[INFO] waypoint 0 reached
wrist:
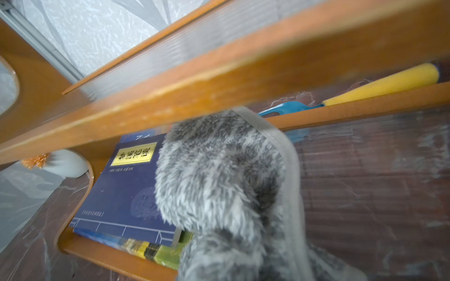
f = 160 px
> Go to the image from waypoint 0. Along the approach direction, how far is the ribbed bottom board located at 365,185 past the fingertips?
48 millimetres
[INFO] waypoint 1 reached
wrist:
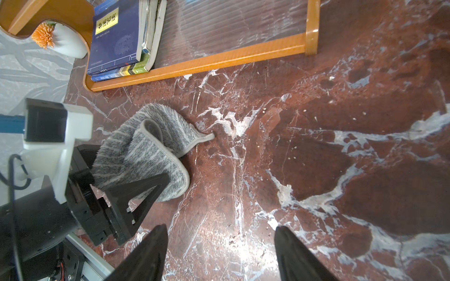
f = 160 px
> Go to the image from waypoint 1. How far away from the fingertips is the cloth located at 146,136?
174 millimetres
